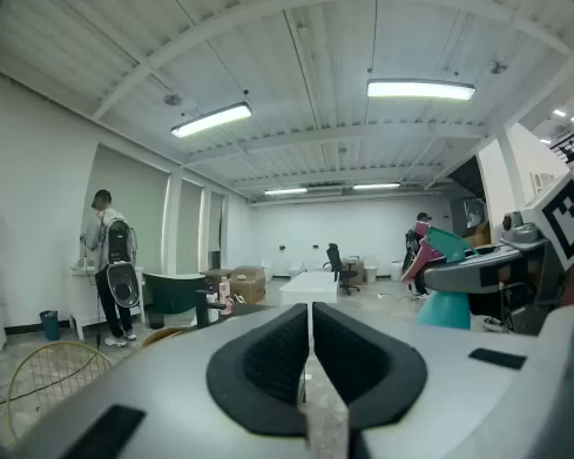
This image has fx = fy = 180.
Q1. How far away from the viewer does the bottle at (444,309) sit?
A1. 0.13m

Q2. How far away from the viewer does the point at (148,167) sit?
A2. 2.76m

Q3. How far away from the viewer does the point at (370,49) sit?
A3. 1.02m

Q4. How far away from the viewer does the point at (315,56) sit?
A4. 1.20m

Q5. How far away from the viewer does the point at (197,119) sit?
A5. 1.75m

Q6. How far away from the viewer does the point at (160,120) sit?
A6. 2.08m

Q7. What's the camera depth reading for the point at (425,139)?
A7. 2.30m

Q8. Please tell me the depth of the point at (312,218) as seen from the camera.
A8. 5.13m

